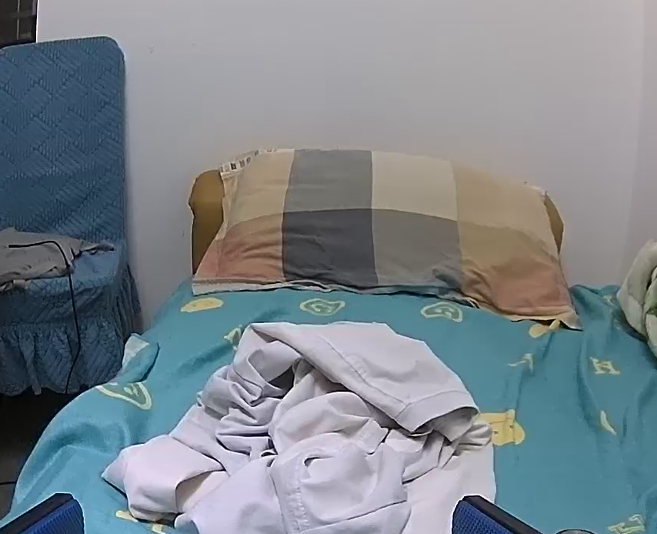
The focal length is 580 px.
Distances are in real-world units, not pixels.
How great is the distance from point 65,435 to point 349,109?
103.8 centimetres

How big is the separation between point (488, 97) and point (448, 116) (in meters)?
0.115

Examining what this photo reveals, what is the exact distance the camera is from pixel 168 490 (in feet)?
1.240

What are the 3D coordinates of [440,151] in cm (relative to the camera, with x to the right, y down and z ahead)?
(26.9, -28.0, 135.5)

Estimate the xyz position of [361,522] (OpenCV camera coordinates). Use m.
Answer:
(0.023, 0.160, 0.339)

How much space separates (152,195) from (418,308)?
2.452ft

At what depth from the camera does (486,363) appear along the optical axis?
2.458 ft

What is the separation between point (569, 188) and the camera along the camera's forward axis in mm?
1383

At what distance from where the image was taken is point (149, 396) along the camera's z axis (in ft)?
1.957

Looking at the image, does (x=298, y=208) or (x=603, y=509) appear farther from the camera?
(x=298, y=208)

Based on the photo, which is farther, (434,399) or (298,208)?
(298,208)

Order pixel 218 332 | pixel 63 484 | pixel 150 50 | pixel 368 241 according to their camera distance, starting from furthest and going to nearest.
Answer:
pixel 150 50 → pixel 368 241 → pixel 218 332 → pixel 63 484

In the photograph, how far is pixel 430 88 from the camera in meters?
1.322

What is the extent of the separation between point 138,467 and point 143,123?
1096mm

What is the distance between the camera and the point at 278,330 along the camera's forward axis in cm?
52.9

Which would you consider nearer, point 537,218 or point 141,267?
point 537,218

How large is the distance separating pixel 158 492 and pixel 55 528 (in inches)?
11.77

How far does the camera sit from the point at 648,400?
68.1 centimetres

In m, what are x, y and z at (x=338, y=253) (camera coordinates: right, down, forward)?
(0.019, -0.025, 1.060)

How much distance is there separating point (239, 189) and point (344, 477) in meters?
0.891

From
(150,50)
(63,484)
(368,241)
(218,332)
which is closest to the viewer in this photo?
(63,484)

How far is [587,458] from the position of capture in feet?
1.770

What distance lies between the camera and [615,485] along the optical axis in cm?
49.0
